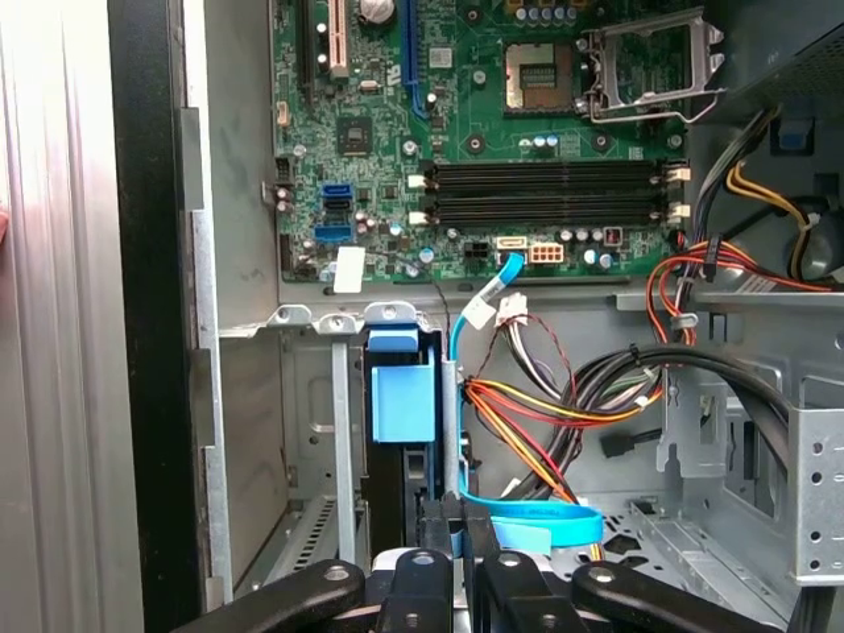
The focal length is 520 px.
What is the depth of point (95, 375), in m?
0.340
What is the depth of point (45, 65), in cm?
32.9
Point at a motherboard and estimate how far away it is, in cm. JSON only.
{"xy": [443, 145], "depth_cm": 31.0}
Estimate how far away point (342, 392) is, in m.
0.181
